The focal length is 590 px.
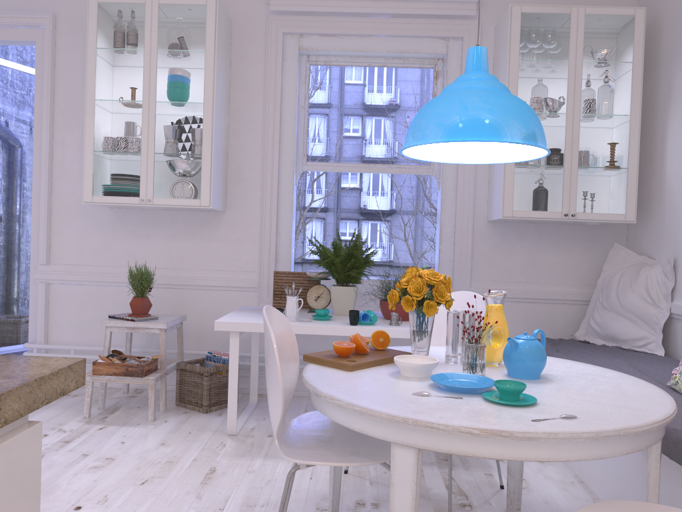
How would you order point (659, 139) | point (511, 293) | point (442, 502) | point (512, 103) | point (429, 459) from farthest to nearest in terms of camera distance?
point (511, 293), point (659, 139), point (429, 459), point (442, 502), point (512, 103)

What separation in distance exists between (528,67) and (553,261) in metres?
1.29

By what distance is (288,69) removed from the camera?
161 inches

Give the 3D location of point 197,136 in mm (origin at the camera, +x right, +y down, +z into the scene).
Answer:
(-894, -745, 3679)

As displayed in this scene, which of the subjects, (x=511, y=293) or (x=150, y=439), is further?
(x=511, y=293)

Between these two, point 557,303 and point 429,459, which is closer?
point 429,459

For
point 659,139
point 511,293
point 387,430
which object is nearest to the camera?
point 387,430

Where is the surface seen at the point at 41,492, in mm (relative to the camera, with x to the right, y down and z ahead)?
(-1208, 952, 2383)

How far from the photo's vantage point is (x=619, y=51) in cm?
359

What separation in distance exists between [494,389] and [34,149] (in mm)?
3735

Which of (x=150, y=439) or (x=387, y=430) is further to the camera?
(x=150, y=439)

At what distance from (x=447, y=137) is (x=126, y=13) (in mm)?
2593

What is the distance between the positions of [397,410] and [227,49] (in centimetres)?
317

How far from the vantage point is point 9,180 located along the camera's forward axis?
491cm

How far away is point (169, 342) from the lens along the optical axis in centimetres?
412

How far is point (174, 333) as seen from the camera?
411 centimetres

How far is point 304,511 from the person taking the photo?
2298 mm

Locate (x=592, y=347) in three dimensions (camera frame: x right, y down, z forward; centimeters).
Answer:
(151, 55, 354)

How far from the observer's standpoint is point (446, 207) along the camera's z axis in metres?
4.07

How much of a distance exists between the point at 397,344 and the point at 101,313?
6.79ft

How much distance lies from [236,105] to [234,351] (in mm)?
1816

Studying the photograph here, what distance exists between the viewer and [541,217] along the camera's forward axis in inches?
143

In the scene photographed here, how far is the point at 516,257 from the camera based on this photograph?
4.03 metres
